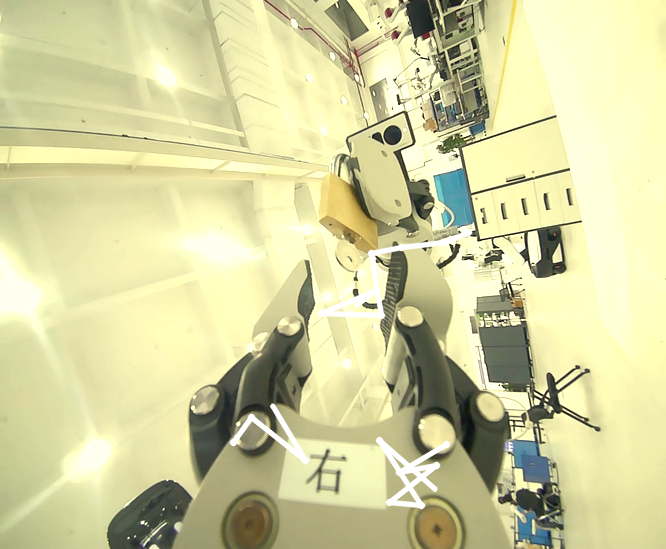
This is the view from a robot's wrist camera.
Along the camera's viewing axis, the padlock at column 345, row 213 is 13.7 centimeters out.
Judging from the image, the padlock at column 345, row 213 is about 4.8 centimeters long.
